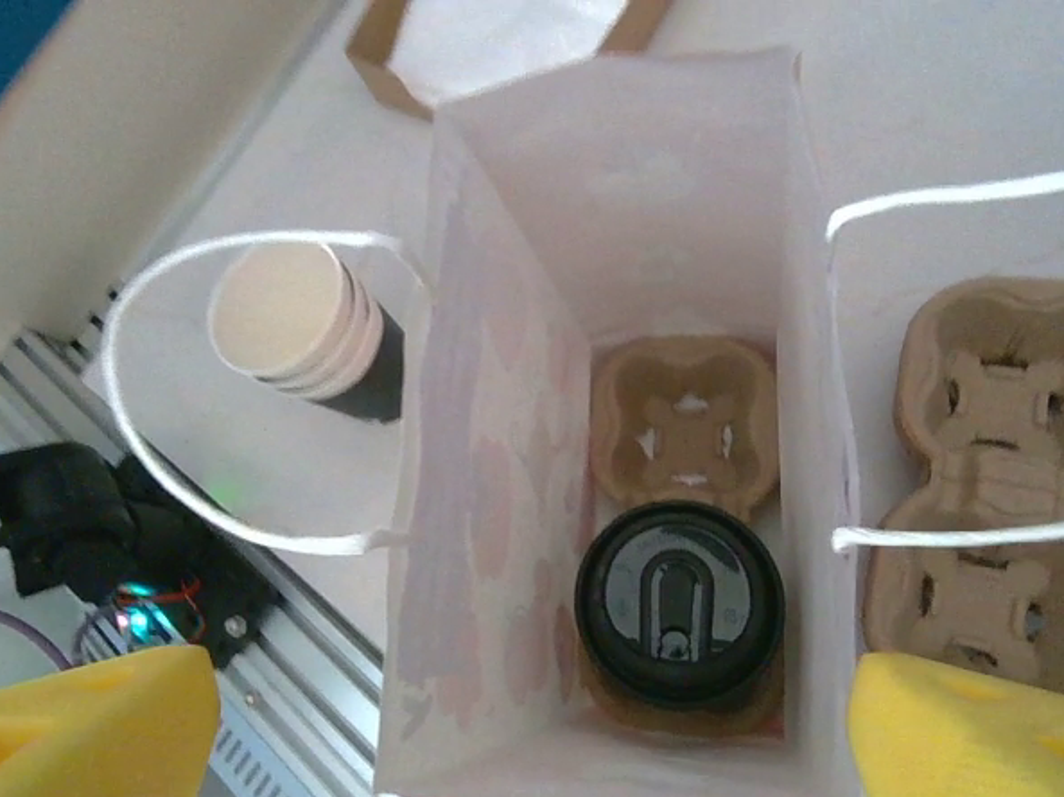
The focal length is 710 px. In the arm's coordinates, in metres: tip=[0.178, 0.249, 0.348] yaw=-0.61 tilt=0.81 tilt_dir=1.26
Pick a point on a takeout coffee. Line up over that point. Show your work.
Takeout coffee: pixel (679, 602)
Spot straight below the gripper: (678, 659)
Gap right in the picture ≈ 0.001 m
Gap up in the picture ≈ 0.023 m
Picture right, in the arm's axes = (cos(yaw), sin(yaw)) = (cos(-0.61), sin(-0.61)) = (0.820, -0.573)
Picture up, in the arm's axes = (-sin(yaw), cos(yaw)) = (0.573, 0.820)
Move = gap right × picture right + gap up × picture up = 0.001 × (0.820, -0.573) + 0.023 × (0.573, 0.820) = (0.014, 0.018) m
New position = tip + move = (0.178, 0.249) + (0.014, 0.018) = (0.192, 0.267) m
Distance to move = √(0.014² + 0.018²) = 0.023 m
Already lined up (within 0.02 m)? 0.023 ≥ 0.02, so no
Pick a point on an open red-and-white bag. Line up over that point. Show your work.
Open red-and-white bag: pixel (490, 431)
Spot straight below the gripper: (678, 659)
Gap right in the picture ≈ -0.061 m
Gap up in the picture ≈ 0.084 m
Picture right, in the arm's axes = (cos(yaw), sin(yaw)) = (cos(-0.61), sin(-0.61)) = (0.820, -0.573)
Picture up, in the arm's axes = (-sin(yaw), cos(yaw)) = (0.573, 0.820)
Move = gap right × picture right + gap up × picture up = -0.061 × (0.820, -0.573) + 0.084 × (0.573, 0.820) = (-0.002, 0.104) m
New position = tip + move = (0.178, 0.249) + (-0.002, 0.104) = (0.176, 0.353) m
Distance to move = √((-0.002)² + 0.104²) = 0.104 m
Already lined up (within 0.02 m)? 0.104 ≥ 0.02, so no
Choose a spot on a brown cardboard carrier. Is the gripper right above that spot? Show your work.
Brown cardboard carrier: pixel (993, 494)
Spot straight below the gripper: (678, 659)
Gap right in the picture ≈ 0.142 m
Gap up in the picture ≈ 0.073 m
Picture right, in the arm's axes = (cos(yaw), sin(yaw)) = (cos(-0.61), sin(-0.61)) = (0.820, -0.573)
Picture up, in the arm's axes = (-sin(yaw), cos(yaw)) = (0.573, 0.820)
Move = gap right × picture right + gap up × picture up = 0.142 × (0.820, -0.573) + 0.073 × (0.573, 0.820) = (0.158, -0.022) m
New position = tip + move = (0.178, 0.249) + (0.158, -0.022) = (0.336, 0.227) m
Distance to move = √(0.158² + (-0.022)²) = 0.160 m
Lined up (within 0.02 m)? 0.160 ≥ 0.02, so no
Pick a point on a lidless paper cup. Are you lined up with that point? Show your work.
Lidless paper cup: pixel (296, 331)
Spot straight below the gripper: (678, 659)
Gap right in the picture ≈ -0.193 m
Gap up in the picture ≈ 0.166 m
Picture right, in the arm's axes = (cos(yaw), sin(yaw)) = (cos(-0.61), sin(-0.61)) = (0.820, -0.573)
Picture up, in the arm's axes = (-sin(yaw), cos(yaw)) = (0.573, 0.820)
Move = gap right × picture right + gap up × picture up = -0.193 × (0.820, -0.573) + 0.166 × (0.573, 0.820) = (-0.063, 0.247) m
New position = tip + move = (0.178, 0.249) + (-0.063, 0.247) = (0.115, 0.496) m
Distance to move = √((-0.063)² + 0.247²) = 0.255 m
Lined up (within 0.02 m)? 0.255 ≥ 0.02, so no
